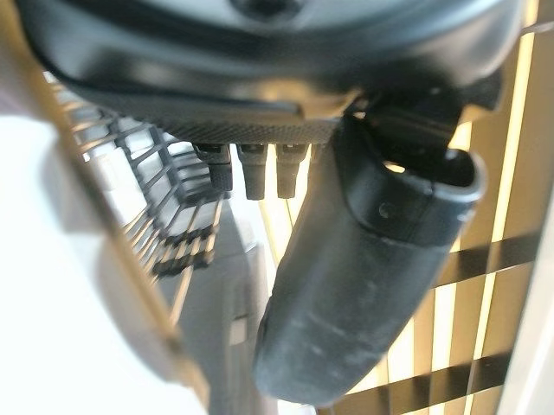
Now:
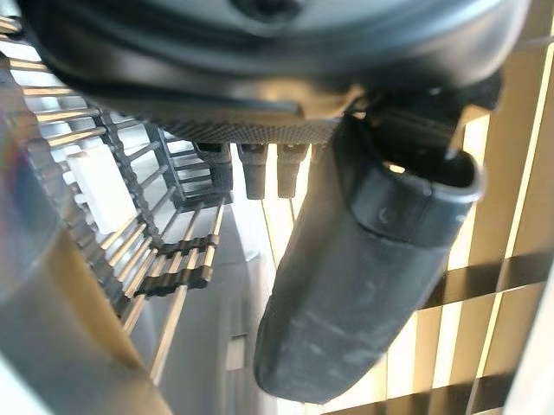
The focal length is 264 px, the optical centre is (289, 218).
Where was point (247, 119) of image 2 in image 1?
on the gripper
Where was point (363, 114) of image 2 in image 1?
on the gripper
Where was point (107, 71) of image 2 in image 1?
on the gripper
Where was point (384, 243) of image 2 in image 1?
on the gripper
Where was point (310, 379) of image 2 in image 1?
on the gripper
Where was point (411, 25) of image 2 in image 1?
on the gripper
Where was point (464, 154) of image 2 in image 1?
on the gripper
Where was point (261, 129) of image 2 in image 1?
on the gripper
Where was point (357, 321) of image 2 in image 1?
on the gripper
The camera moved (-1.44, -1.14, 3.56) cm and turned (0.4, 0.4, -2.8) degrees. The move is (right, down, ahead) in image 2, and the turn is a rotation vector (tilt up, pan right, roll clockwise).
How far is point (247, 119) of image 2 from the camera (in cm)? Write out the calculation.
Same point in image 1: it moves with the camera, so can't triangulate
Estimated depth ~ 6.2 cm
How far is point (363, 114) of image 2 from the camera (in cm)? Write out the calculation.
Same point in image 1: it moves with the camera, so can't triangulate
Estimated depth ~ 5.8 cm
